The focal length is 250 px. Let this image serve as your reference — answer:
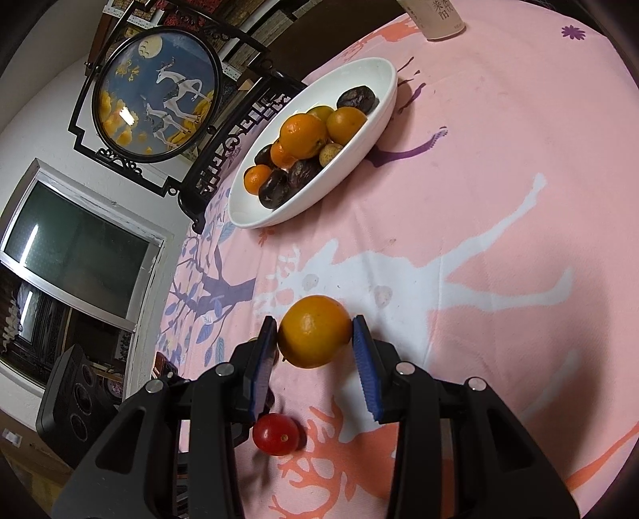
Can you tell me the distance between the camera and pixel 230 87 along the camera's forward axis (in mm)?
1001

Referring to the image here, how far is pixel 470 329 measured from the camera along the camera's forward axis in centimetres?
9.3

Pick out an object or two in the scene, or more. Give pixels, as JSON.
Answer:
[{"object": "dark speaker", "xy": [76, 399]}]

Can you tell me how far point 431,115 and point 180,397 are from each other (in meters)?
0.234

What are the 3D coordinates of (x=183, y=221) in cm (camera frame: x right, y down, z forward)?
(-79.2, -23.7, 130.8)

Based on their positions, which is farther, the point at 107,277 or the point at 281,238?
the point at 107,277

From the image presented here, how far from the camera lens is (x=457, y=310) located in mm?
101

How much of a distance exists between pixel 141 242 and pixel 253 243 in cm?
135.3

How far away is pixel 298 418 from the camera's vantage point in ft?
0.455

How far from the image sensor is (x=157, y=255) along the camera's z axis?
49.28 inches

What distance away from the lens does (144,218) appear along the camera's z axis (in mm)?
1150

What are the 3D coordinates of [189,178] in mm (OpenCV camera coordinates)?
(-291, -190, 490)

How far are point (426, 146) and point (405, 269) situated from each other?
9.4cm

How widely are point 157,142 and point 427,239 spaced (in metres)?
0.541

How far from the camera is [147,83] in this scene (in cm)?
30.2

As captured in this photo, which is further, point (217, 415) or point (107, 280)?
point (107, 280)

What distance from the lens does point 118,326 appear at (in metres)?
0.972

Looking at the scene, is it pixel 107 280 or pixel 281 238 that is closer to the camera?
pixel 281 238
